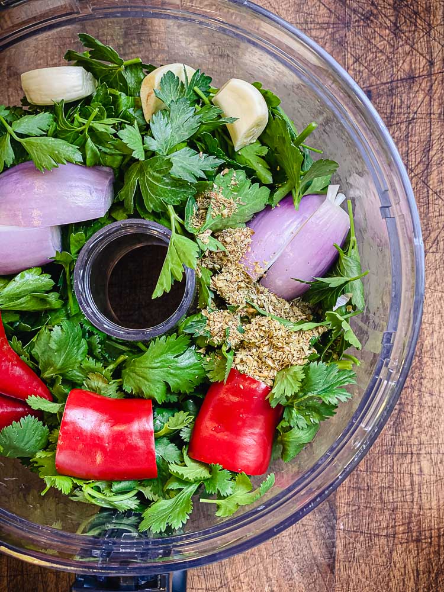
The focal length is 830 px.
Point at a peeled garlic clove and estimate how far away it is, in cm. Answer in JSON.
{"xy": [57, 84], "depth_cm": 31.3}
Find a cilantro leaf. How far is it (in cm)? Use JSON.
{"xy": [164, 369], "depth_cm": 31.2}
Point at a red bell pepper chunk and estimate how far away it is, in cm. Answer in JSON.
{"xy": [235, 425], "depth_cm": 31.4}
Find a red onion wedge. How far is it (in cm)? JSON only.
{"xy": [309, 248], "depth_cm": 32.3}
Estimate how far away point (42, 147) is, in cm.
30.8
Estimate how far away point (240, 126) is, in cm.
31.5
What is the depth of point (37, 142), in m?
0.308
